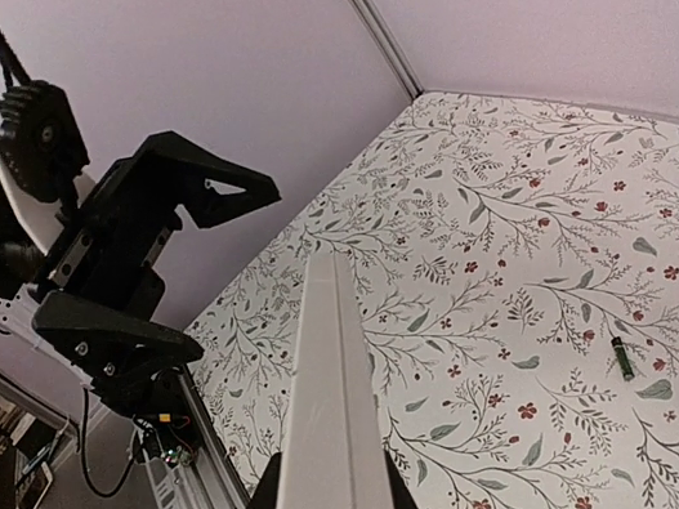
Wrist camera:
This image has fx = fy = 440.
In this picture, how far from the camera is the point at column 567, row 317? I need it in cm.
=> 39.8cm
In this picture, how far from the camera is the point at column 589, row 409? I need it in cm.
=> 32.8cm
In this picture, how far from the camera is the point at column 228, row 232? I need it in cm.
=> 80.2cm
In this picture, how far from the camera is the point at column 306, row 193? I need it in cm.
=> 87.2cm
